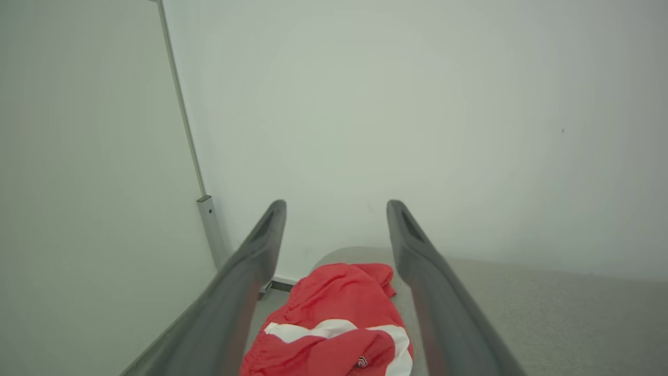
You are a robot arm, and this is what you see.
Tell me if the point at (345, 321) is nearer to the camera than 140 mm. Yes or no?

No

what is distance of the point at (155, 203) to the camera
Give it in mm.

It's about 612 mm away.

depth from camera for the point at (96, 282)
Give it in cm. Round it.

The point at (96, 282) sits about 49 cm away.

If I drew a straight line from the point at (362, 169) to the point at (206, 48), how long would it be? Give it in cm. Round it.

Estimated: 51 cm.

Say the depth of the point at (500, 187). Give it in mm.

Close to 541 mm.

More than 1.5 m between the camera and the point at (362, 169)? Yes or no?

No

